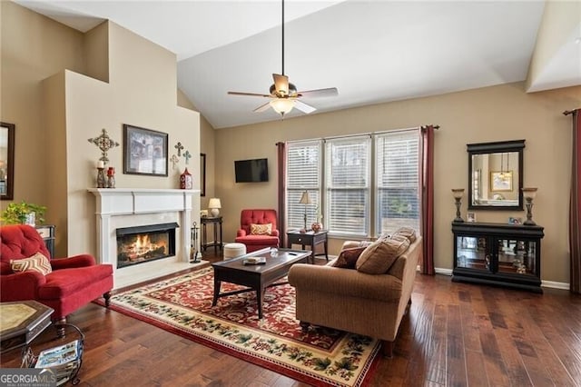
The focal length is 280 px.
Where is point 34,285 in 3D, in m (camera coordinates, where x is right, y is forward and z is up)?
(-2.35, 2.59, -0.84)

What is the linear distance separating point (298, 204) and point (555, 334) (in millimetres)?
4411

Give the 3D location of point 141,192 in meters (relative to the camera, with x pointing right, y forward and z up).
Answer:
(-2.39, 4.53, 0.02)

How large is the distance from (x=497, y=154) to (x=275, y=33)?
3943 mm

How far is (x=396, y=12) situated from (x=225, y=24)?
240 centimetres

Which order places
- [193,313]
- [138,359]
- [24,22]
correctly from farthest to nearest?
[24,22] → [193,313] → [138,359]

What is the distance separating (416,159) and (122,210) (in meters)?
4.92

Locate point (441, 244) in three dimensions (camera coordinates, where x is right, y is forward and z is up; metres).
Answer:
(2.57, 4.81, -0.87)

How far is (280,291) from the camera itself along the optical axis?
12.8 feet

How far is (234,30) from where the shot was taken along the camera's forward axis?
170 inches

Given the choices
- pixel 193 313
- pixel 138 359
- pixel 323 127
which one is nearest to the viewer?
pixel 138 359

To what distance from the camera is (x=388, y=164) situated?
527cm

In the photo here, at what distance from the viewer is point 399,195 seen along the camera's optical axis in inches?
204

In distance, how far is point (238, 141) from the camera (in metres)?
7.07

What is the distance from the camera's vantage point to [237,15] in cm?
400

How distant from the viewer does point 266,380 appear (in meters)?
2.05

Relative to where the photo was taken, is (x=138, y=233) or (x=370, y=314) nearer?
(x=370, y=314)

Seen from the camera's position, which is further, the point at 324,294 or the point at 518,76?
the point at 518,76

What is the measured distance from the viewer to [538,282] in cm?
390

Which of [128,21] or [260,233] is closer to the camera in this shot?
[128,21]

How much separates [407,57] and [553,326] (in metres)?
3.82

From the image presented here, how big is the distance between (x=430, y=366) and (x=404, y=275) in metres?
0.70

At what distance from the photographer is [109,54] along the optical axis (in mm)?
4258
